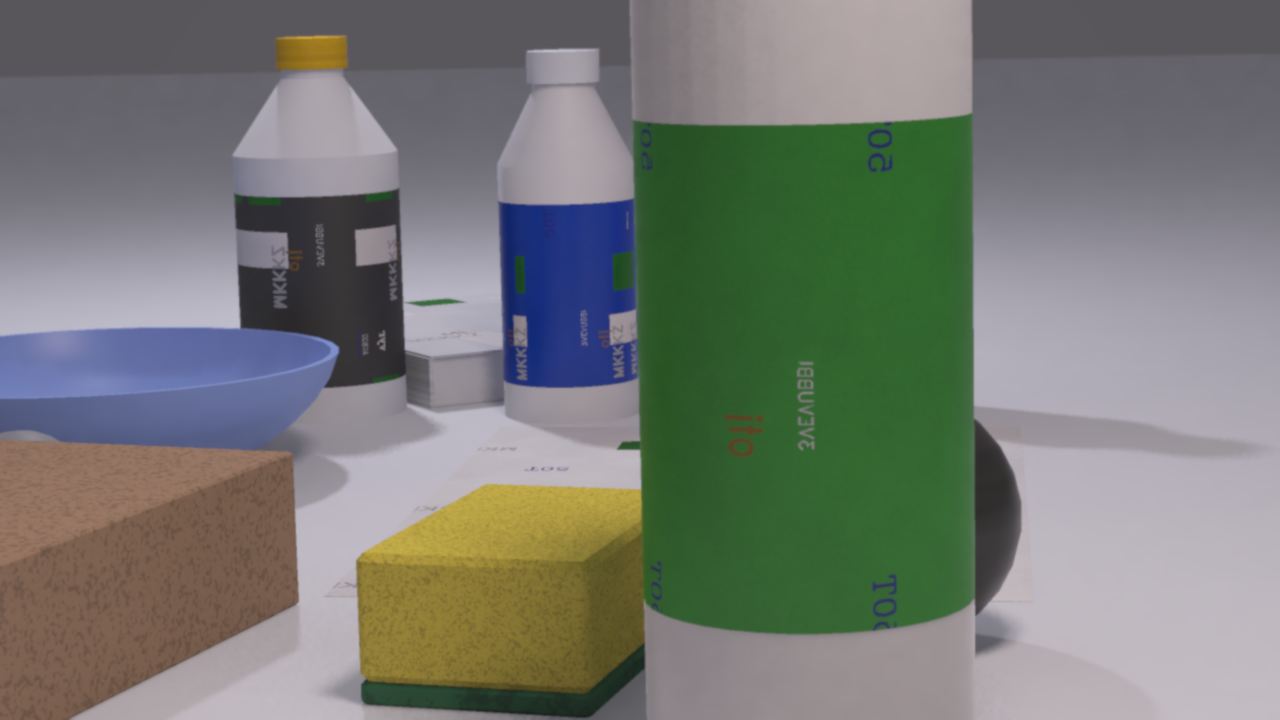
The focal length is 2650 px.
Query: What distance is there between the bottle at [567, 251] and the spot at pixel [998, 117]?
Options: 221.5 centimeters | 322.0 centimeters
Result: 221.5 centimeters
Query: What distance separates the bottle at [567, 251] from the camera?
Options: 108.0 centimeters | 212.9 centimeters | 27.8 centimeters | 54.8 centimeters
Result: 108.0 centimeters
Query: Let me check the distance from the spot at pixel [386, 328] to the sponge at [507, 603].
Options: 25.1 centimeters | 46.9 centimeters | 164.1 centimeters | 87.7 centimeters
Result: 46.9 centimeters
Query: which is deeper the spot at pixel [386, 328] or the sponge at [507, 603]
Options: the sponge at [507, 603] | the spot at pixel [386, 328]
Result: the spot at pixel [386, 328]
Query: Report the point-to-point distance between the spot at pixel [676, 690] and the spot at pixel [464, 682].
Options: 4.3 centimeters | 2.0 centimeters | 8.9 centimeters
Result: 8.9 centimeters
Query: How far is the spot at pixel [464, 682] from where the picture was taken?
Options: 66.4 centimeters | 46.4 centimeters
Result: 66.4 centimeters
